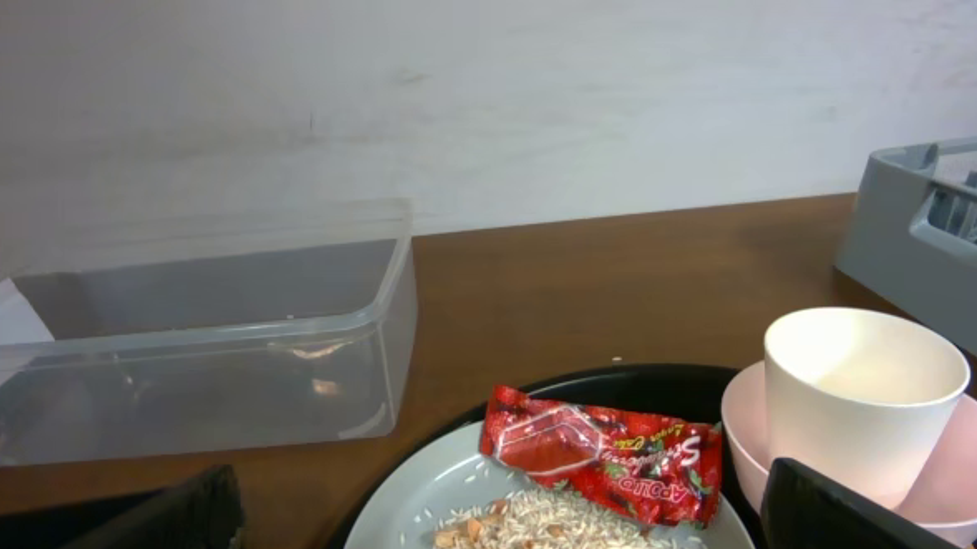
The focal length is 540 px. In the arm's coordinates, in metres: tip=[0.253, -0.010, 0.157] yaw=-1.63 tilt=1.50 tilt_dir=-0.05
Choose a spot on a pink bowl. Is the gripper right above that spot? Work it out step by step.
Pink bowl: pixel (972, 481)
Where the gripper would land: below the image
Offset right in the image ≈ 0.204 m
Offset up in the image ≈ 0.106 m
Image right, in the arm's axes = (cos(yaw), sin(yaw)) = (cos(-1.63), sin(-1.63)) = (-0.059, -0.998)
Image up, in the arm's axes = (-sin(yaw), cos(yaw)) = (0.998, -0.059)
Move = offset right × image right + offset up × image up = 0.204 × (-0.059, -0.998) + 0.106 × (0.998, -0.059) = (0.094, -0.210) m
Target = tip + move = (0.253, -0.010) + (0.094, -0.210) = (0.347, -0.220) m
Length of the move = √(0.094² + (-0.210)²) = 0.230 m
Lined up (within 0.02 m)? 0.230 ≥ 0.02, so no
